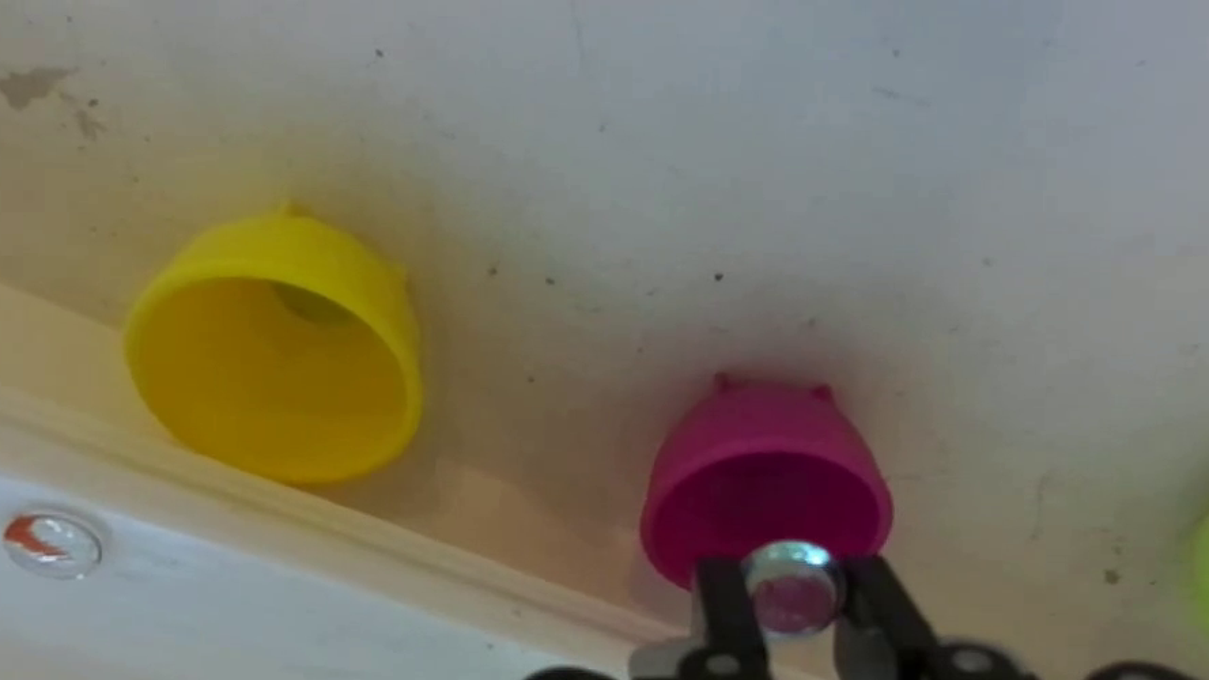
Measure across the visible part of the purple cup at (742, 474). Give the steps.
True size ≈ 5.1 cm
Opposite edges: (646, 493), (870, 451)
Apparent size = sqrt((870 - 646)^2 + (493 - 451)^2) = 228 px
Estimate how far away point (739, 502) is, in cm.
25.8
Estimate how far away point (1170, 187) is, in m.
0.21
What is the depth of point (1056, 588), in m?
0.31
